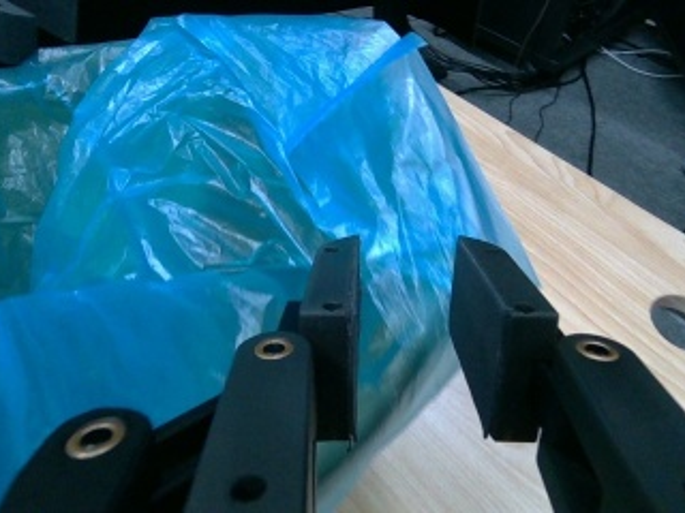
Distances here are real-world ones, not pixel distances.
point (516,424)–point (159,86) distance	0.17 m.
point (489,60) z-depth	1.57 m.
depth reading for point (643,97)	1.52 m.
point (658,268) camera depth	0.37 m.
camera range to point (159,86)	0.18 m.
